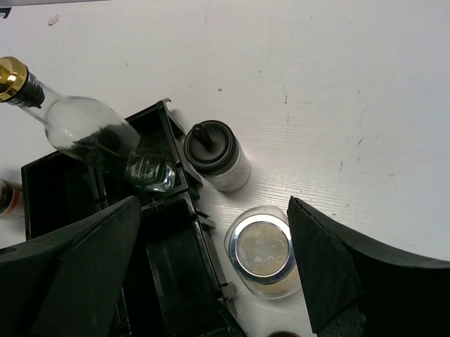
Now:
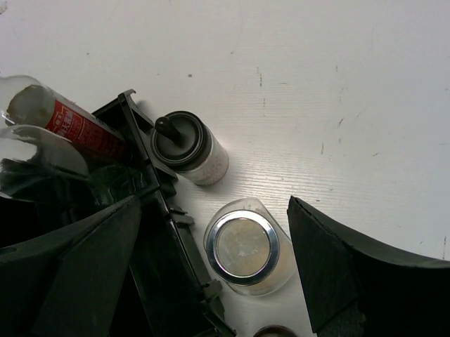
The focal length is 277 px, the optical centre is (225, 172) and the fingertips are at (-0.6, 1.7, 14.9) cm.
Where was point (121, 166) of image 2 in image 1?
[153, 167]
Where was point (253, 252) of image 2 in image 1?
[272, 254]
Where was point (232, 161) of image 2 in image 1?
[254, 171]
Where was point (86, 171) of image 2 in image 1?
[121, 170]
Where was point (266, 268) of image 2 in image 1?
[284, 270]
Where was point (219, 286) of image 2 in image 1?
[234, 289]
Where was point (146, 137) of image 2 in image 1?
[178, 142]
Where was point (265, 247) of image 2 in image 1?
[284, 249]
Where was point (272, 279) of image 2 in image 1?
[287, 284]
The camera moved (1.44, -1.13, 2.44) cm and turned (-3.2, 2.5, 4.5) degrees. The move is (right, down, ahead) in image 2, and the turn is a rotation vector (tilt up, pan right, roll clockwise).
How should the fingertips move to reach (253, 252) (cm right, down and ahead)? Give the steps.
Match in image 1: (272, 254)
Lens distortion: small
Corrected for the turn = (272, 254) rotated by (3.2, -2.5, -4.5) degrees = (265, 234)
Disparity in y = 234 - 252 = -18 px
Pixels from centre = 234 - 172 = 62 px
Depth = (focal length * move down - pixels from centre * move ahead) / disparity = (277 * (-1.13) - 62 * 2.44) / (-18) = (-313.01 - 151.28) / (-18) = -464.29 / (-18) = 25.8 cm
Right of the camera = (x - centre x) * depth / focal length = (253 - 225) * 25.8 / 277 = 2.6 cm
Down from the camera = (y - centre y) * depth / focal length = (252 - 172) * 25.8 / 277 = 7.5 cm
From the fingertips = (right, down, depth) - fingertips = (2.6, 7.5, 25.8) - (-0.6, 1.7, 14.9) = (3.2, 5.8, 10.9) cm
Would the fingertips close on that exact spot? no
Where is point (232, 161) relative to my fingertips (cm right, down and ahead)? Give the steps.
Match in image 1: (254, 171)
Lens distortion: small
Corrected for the turn = (254, 171) rotated by (3.2, -2.5, -4.5) degrees = (241, 154)
Disparity in x = 241 - 232 = 9 px, too small to triangulate
Depth by eye: about 38.5 cm
Right of the camera = (x - centre x) * depth / focal length = (232 - 225) * 38.5 / 277 = 1.0 cm
Down from the camera = (y - centre y) * depth / focal length = (161 - 172) * 38.5 / 277 = -1.5 cm
From the fingertips = (right, down, depth) - fingertips = (1.0, -1.5, 38.5) - (-0.6, 1.7, 14.9) = (1.6, -3.2, 23.6) cm
Would the fingertips close on that exact spot? no
